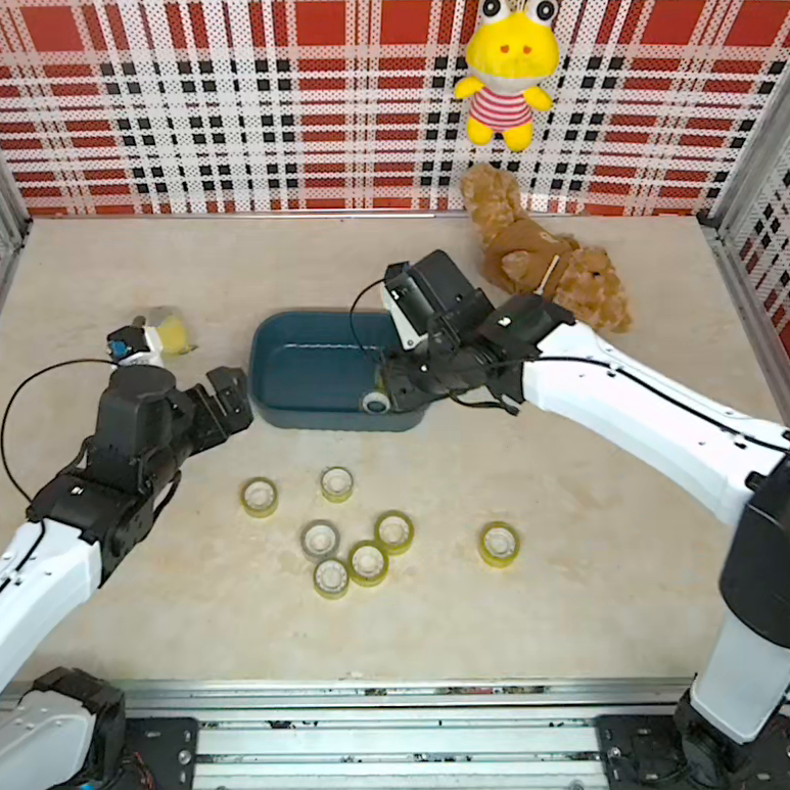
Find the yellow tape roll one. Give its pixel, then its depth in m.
(259, 497), 0.924 m
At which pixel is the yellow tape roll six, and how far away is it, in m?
(369, 564), 0.877 m
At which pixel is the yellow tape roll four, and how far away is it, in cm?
(393, 529), 90.4 cm
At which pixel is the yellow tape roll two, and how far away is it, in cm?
(336, 483), 93.9 cm
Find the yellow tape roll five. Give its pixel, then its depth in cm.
(331, 577), 86.9 cm
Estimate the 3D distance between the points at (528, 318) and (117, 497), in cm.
36.4
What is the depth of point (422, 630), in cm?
84.4
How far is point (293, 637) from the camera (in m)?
0.834
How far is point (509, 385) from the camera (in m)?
0.602
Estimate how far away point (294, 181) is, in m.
1.257
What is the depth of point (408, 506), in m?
0.924
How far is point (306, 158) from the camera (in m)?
1.221
